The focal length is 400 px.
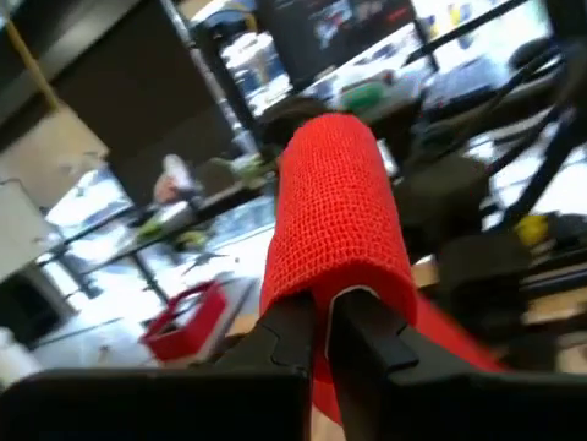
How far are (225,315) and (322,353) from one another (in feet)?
8.99

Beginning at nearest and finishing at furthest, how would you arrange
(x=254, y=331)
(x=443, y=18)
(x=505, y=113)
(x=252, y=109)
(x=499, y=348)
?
(x=254, y=331) → (x=499, y=348) → (x=505, y=113) → (x=252, y=109) → (x=443, y=18)

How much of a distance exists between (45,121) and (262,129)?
154.01 inches

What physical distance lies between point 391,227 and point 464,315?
0.22 m

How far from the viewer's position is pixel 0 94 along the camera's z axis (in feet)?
11.45

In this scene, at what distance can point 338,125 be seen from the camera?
0.15 m

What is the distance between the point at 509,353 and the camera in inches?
10.97

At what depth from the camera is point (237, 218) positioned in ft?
12.04

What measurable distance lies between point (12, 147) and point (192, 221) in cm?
275.1

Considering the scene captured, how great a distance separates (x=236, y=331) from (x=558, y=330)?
0.73 meters

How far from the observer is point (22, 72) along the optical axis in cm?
339.0

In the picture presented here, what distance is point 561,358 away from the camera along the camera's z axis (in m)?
0.27

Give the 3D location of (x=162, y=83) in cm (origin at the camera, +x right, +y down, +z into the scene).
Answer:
(-111.2, -115.0, 329.6)

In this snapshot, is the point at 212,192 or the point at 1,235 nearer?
the point at 212,192

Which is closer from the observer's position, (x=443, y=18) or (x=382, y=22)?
(x=382, y=22)

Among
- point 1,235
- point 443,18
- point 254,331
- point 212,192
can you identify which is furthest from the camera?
point 1,235

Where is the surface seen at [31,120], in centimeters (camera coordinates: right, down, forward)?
(-248.5, -94.3, 362.3)

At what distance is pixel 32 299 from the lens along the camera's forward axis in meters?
3.86

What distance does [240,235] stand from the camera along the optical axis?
3.74 m

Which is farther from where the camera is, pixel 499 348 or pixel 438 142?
pixel 438 142

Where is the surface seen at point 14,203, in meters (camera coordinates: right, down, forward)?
(-2.712, -0.160, 3.698)

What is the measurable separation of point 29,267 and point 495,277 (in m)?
4.58

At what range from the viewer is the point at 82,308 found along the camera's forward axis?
428.3 cm
